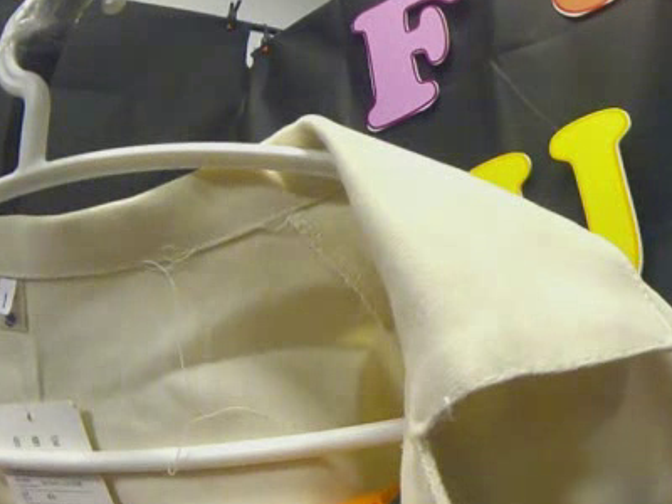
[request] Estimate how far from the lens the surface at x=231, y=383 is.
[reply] Looks like 14.5 centimeters.
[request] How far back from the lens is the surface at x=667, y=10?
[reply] I'd estimate 59.2 centimeters.
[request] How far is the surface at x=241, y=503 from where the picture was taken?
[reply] Roughly 13.8 centimeters from the viewpoint.
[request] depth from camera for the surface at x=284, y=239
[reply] About 14.9 centimeters from the camera.
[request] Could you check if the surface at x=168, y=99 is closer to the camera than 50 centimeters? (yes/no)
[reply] no
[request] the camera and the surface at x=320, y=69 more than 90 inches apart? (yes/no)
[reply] no
